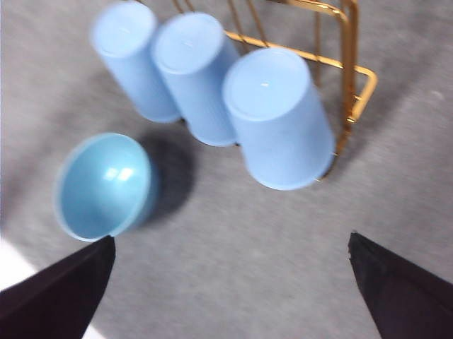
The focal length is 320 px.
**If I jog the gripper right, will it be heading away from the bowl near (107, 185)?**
Yes

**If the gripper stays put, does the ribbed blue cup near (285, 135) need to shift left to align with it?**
Yes

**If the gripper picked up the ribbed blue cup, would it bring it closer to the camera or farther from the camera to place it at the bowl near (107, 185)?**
Farther

